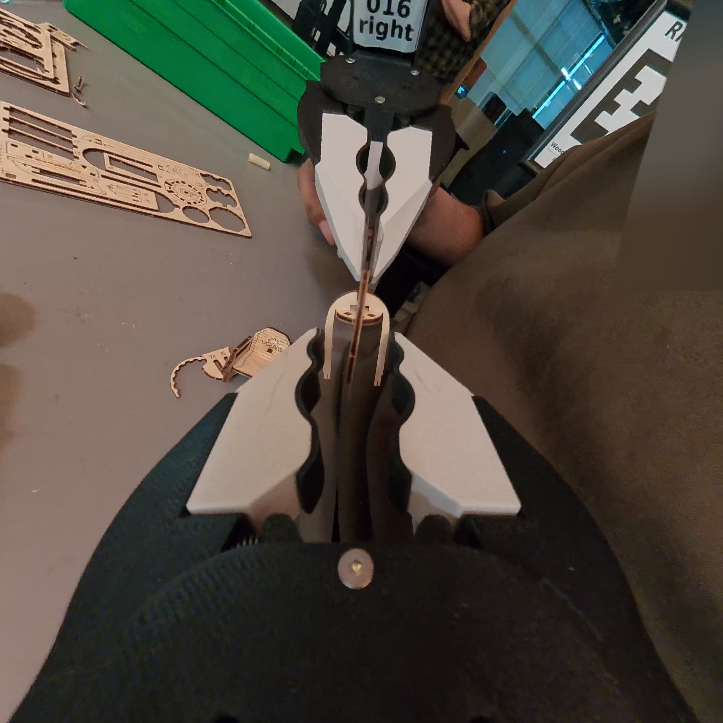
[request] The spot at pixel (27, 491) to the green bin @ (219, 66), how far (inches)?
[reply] About 18.4 inches.
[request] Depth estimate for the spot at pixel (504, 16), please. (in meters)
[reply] About 1.761 meters.
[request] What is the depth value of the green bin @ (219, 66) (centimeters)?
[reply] About 36.0 centimeters.
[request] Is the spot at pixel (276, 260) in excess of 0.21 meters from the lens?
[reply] Yes.
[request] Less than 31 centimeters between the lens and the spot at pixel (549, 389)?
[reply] Yes.
